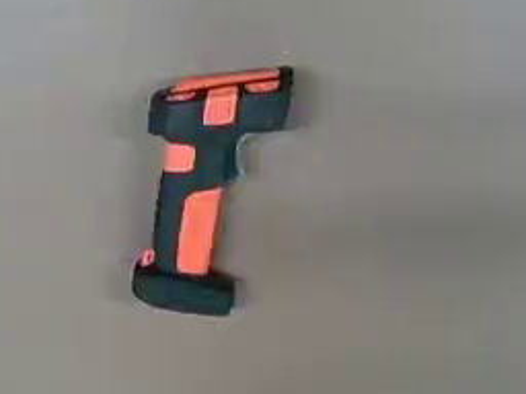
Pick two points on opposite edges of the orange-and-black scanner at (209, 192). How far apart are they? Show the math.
Real size ~ 18.4 cm
Edges: (194, 313), (224, 75)
Apparent size = sqrt((224 - 194)**2 + (313 - 75)**2) = 240 px
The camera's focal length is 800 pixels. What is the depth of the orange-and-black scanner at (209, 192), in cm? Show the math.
Distance = focal length * real size / apparent size = 800 * 18.4 / 240 = 61.3 cm
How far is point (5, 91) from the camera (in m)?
0.61
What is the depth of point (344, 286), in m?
0.63
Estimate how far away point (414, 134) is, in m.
0.61
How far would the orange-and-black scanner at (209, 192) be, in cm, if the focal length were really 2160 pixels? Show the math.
Distance = focal length * real size / apparent size = 2160 * 18.4 / 240 = 165.6 cm
